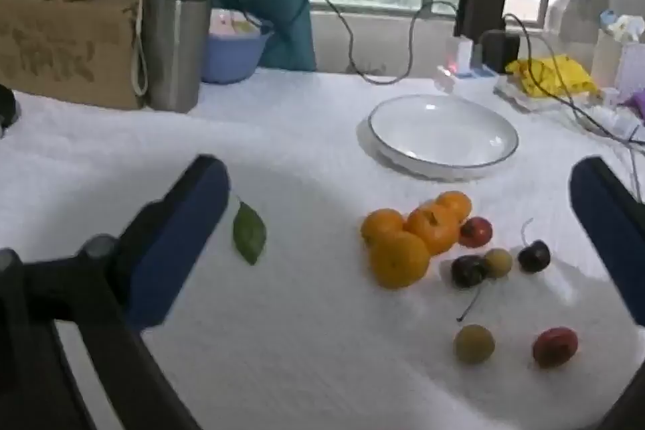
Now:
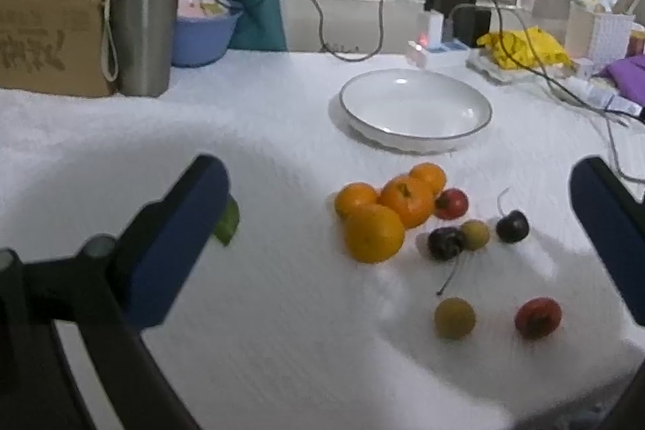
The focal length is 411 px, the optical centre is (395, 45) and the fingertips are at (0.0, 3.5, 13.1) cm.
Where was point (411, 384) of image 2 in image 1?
[428, 403]
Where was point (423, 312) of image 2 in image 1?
[443, 336]
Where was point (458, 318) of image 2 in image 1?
[478, 344]
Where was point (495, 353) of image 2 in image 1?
[512, 378]
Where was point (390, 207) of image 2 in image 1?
[416, 234]
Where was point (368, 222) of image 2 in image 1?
[394, 248]
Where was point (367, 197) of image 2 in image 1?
[394, 224]
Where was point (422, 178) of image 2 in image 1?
[448, 206]
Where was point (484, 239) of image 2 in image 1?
[506, 268]
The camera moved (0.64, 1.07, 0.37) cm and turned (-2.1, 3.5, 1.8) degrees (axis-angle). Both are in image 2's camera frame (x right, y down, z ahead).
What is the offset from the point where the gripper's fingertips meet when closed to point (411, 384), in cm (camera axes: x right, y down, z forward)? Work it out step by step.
In image 1: (428, 403)
Lens distortion: too large to triangulate
Depth by eye ≈ 17.3 cm
Right of the camera ≈ 0.9 cm
Down from the camera ≈ 19.2 cm
From the fingertips = (right, down, depth) - fingertips = (0.9, 19.2, 17.3) - (0.0, 3.5, 13.1) = (0.9, 15.7, 4.2) cm
If I closed now, would that point be between the fingertips? no
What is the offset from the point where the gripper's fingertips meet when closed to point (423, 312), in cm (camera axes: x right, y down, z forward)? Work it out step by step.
In image 1: (443, 336)
Lens distortion: too large to triangulate
Depth by eye ≈ 22.8 cm
Right of the camera ≈ 1.8 cm
Down from the camera ≈ 17.5 cm
From the fingertips = (right, down, depth) - fingertips = (1.8, 17.5, 22.8) - (0.0, 3.5, 13.1) = (1.8, 14.0, 9.7) cm
If I closed now, would that point be between the fingertips? no
